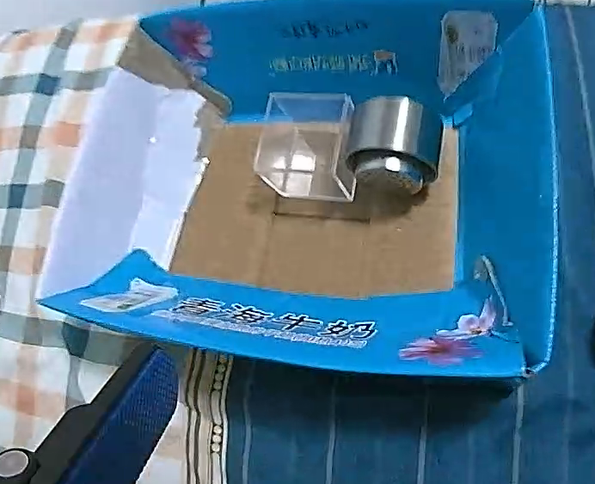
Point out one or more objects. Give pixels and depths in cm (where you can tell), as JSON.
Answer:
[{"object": "clear plastic cube", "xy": [309, 148]}, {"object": "blue cardboard box", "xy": [506, 206], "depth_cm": 31.3}, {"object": "silver metal tin", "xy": [394, 148], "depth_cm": 35.0}]

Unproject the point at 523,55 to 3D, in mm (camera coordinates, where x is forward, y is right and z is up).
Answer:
(313, 148, 124)

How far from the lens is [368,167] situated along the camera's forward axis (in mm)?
365

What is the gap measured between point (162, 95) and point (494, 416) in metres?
0.376

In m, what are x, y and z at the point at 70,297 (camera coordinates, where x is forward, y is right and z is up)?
(0.367, -0.170, -0.043)

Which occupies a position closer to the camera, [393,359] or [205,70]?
[393,359]

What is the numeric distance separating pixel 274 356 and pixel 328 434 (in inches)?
4.80

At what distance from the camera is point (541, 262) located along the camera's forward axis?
10.24 inches

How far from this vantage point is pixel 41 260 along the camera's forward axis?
513 millimetres

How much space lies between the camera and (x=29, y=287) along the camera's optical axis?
1.674ft

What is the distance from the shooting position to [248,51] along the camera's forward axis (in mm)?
414

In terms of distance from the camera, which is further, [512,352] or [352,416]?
[352,416]

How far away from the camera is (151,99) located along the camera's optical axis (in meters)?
0.442

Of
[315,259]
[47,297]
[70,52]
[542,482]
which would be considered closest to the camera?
[542,482]

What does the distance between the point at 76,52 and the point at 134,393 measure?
24.30 inches

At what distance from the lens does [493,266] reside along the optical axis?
320 mm

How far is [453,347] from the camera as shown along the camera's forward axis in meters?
0.284

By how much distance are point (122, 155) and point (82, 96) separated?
20.3 cm
